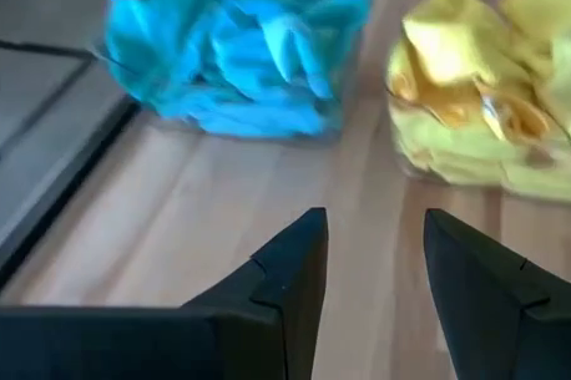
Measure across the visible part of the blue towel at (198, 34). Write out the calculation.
Real size: about 22.7 cm
Endpoints: (105, 34), (358, 34)
Size in the image = 358 - 105 = 253 px
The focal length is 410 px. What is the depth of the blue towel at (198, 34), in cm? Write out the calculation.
Depth = focal length * real size / size in the image = 410 * 22.7 / 253 = 36.8 cm
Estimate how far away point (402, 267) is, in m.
0.335
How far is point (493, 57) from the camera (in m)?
0.309
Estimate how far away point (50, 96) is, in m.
1.822
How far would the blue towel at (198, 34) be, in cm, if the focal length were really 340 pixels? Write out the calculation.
Depth = focal length * real size / size in the image = 340 * 22.7 / 253 = 30.5 cm
